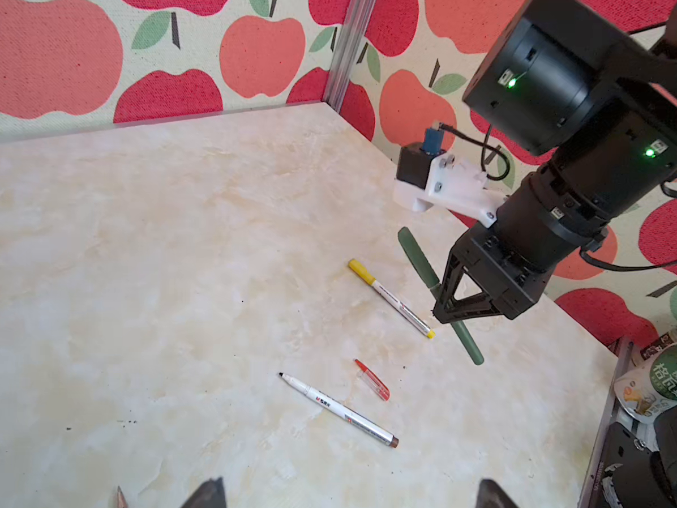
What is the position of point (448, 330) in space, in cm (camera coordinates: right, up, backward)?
(14.7, -9.6, -49.9)

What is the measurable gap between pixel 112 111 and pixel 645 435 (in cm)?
85.5

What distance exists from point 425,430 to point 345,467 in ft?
0.328

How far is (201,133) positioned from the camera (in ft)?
1.983

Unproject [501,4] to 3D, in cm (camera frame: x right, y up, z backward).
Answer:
(26.2, 37.0, -62.4)

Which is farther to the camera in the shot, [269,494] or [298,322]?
[298,322]

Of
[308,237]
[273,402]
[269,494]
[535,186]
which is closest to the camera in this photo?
[535,186]

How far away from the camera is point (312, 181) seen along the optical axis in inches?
24.48

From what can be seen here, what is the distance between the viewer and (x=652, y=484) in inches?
14.15

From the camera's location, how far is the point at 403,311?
486 millimetres

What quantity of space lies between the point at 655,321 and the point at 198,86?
82.7 centimetres

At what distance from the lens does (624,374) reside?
527mm

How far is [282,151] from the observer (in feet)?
2.125

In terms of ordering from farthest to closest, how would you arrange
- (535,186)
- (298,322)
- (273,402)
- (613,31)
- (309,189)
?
(309,189), (298,322), (273,402), (535,186), (613,31)

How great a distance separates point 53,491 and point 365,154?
2.084 feet

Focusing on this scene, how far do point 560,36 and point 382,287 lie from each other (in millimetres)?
336

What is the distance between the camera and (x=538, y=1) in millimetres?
200

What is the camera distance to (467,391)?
0.442m

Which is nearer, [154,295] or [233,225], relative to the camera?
[154,295]

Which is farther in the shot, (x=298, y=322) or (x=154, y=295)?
(x=298, y=322)

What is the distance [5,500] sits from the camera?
9.89 inches

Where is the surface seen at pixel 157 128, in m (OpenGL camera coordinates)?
(-0.261, 0.168, -0.573)

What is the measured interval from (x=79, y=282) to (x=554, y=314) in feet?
2.133
